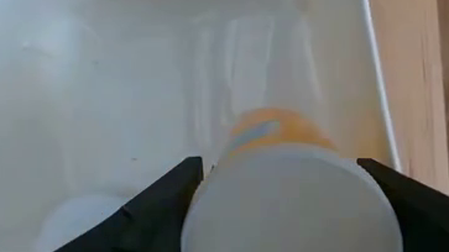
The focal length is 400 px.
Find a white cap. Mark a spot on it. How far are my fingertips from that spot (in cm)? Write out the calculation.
Where the fingertips would meet: pixel (285, 173), depth ~ 10.9 cm
White cap: pixel (293, 237), depth ~ 7.3 cm
Ahead = object depth - fingertip depth = 7.3 - 10.9 = -3.6 cm
Right of the fingertips ~ -0.2 cm
Down from the fingertips ~ 0.6 cm
Straight-line distance = sqrt(ahead**2 + right**2 + down**2) = sqrt((-3.6)**2 + (-0.2)**2 + 0.6**2) = 3.7 cm
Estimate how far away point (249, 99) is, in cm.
18.6
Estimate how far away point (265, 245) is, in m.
0.07
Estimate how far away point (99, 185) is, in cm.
18.6
